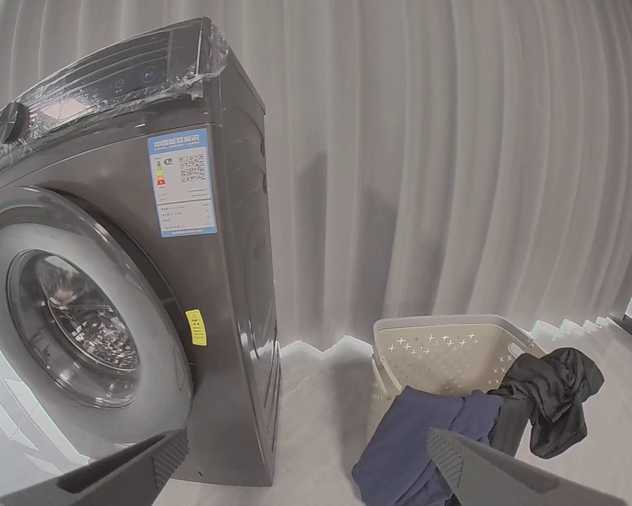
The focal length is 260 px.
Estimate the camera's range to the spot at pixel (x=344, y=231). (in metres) It's 0.886 metres away.
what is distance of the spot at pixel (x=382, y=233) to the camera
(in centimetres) Somewhere near 87.3 centimetres.
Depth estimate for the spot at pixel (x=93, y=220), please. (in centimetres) 22.6 centimetres.
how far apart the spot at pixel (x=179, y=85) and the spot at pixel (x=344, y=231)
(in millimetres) Roughly 713 millimetres.
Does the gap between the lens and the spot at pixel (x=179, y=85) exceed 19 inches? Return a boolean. False
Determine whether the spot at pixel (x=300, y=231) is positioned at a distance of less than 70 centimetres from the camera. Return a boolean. False
